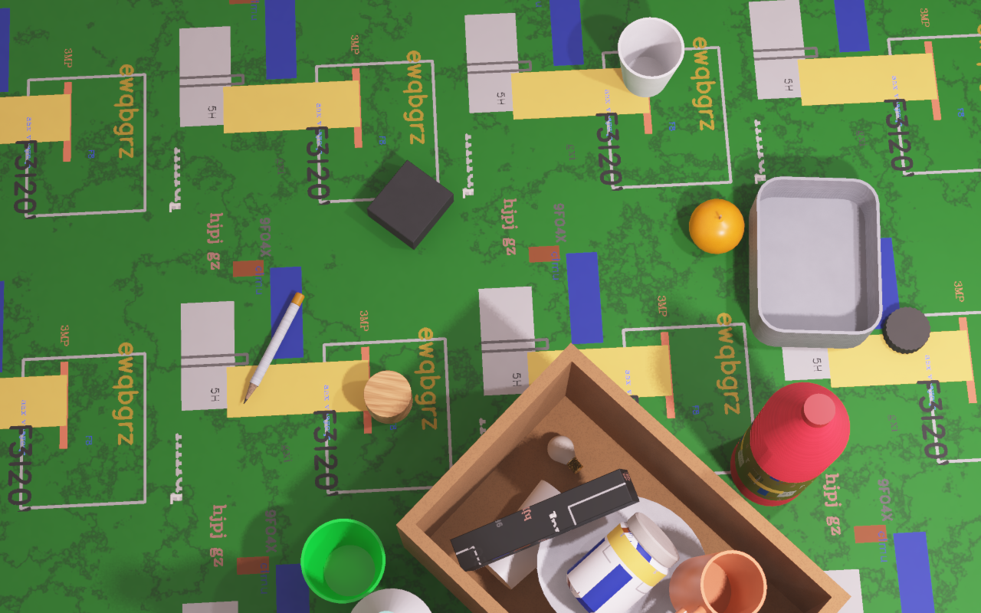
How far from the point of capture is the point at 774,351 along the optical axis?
6.600 feet

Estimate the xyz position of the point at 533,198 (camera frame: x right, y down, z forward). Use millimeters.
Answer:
(49, -125, 2059)

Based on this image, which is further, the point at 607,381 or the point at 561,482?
the point at 561,482

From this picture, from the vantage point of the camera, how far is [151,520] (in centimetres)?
196.1

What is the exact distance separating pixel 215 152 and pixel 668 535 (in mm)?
689

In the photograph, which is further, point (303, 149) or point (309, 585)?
point (303, 149)

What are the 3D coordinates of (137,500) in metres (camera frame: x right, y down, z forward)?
(-0.391, 0.215, 1.967)

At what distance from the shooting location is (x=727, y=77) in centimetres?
209.9

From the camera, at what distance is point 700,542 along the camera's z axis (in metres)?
1.95

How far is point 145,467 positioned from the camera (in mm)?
1976

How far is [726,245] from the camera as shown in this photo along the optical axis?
200.0cm

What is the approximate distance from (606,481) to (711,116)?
0.51 metres

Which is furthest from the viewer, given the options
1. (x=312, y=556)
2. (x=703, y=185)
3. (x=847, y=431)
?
(x=703, y=185)

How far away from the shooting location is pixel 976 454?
77.97 inches

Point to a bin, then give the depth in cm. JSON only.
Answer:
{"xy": [815, 263], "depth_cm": 203.6}

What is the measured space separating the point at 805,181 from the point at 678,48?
21.1 cm

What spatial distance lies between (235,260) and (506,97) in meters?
0.37

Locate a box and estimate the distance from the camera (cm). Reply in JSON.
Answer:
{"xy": [410, 204], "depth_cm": 202.6}

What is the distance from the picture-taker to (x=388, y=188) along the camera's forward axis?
6.665 feet
